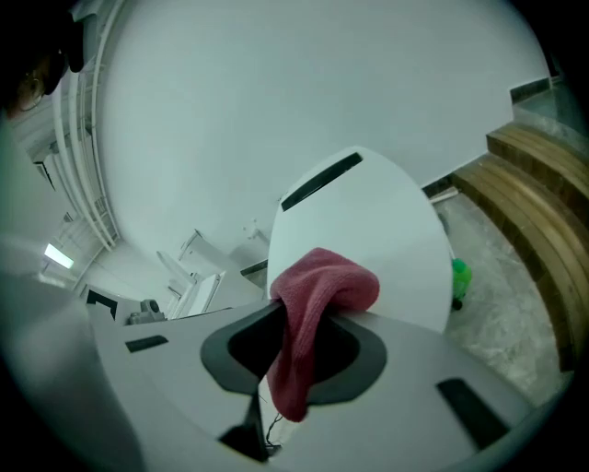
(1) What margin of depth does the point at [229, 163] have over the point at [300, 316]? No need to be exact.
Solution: roughly 24 inches
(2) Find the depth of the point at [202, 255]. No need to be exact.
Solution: roughly 32 inches
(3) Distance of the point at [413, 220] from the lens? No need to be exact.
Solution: roughly 7 inches
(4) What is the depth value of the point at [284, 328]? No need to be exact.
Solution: roughly 4 inches
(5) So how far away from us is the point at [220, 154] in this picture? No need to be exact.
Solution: roughly 27 inches
